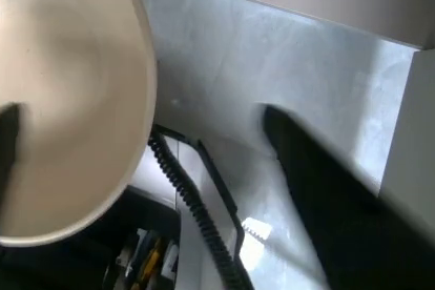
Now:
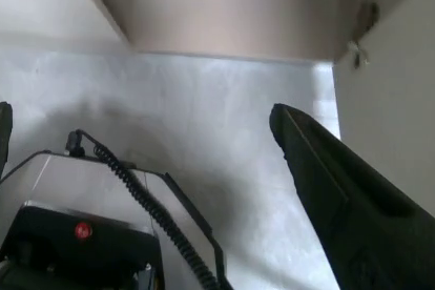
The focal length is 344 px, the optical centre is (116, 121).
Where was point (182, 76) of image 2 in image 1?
[221, 17]
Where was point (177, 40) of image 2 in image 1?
out of view
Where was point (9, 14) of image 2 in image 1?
out of view
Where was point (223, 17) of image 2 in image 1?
out of view
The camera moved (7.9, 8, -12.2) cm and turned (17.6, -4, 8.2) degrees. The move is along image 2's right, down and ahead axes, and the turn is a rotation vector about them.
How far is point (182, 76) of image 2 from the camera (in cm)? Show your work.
In image 1: (221, 17)
Lens distortion: small
Without the rotation = (221, 17) rotated by (-17.6, 4, -8.2) degrees = (234, 109)
Disparity in x = 234 − 182 = 52 px
Pixels from centre = 234 − 116 = 118 px
Depth = (focal length × move right − pixels from centre × move ahead) / disparity = (344 × 7.9 − 118 × (-12.2)) / 52 = (2717.6 − (-1439.6)) / 52 = 4157.2 / 52 = 79.9 cm
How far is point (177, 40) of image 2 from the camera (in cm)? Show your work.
In image 1: out of view, so can't triangulate
Depth ≈ 67.1 cm
